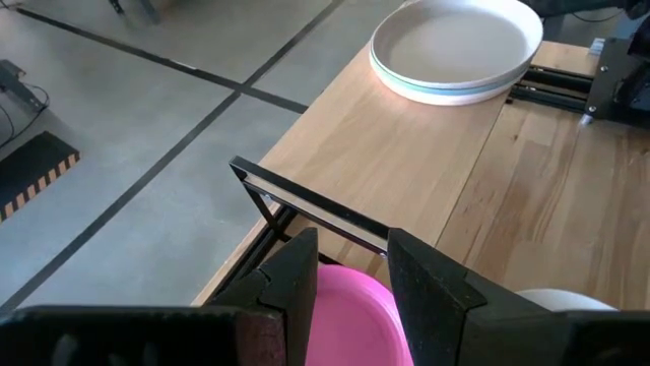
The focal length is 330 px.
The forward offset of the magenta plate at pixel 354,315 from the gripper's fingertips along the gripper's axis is 21.4 cm.
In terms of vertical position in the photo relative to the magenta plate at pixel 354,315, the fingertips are further up.
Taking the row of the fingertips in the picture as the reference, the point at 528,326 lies below it.
